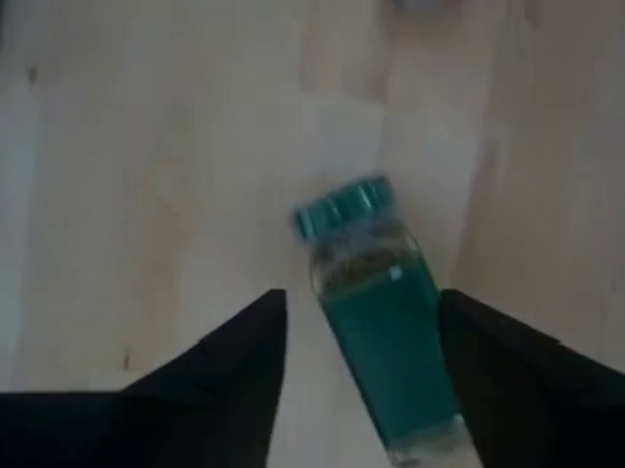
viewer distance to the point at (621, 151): 17.2 centimetres.
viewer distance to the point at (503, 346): 7.3 centimetres.
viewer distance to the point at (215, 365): 6.6 centimetres.
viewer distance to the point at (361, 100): 18.9 centimetres.
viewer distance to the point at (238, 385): 6.6 centimetres.
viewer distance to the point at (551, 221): 17.8 centimetres.
